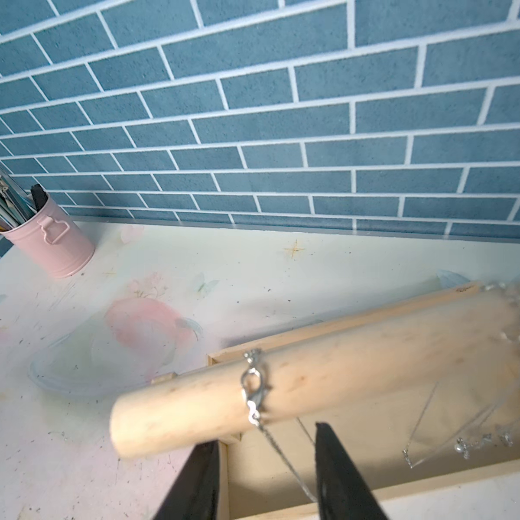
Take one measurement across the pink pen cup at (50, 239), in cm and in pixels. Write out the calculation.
Actual size ≈ 9.0 cm
Edges: (31, 258), (71, 220)
Apparent size = sqrt((71 - 31)^2 + (258 - 220)^2) = 55 px
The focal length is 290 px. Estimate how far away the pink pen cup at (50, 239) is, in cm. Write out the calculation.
Depth = focal length * actual size / apparent size = 290 * 9.0 / 55 = 47.5 cm
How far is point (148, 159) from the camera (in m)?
0.491
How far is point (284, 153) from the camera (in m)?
0.401
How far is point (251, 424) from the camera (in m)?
0.078
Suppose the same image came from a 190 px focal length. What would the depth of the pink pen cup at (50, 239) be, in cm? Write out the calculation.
Depth = focal length * actual size / apparent size = 190 * 9.0 / 55 = 31.1 cm
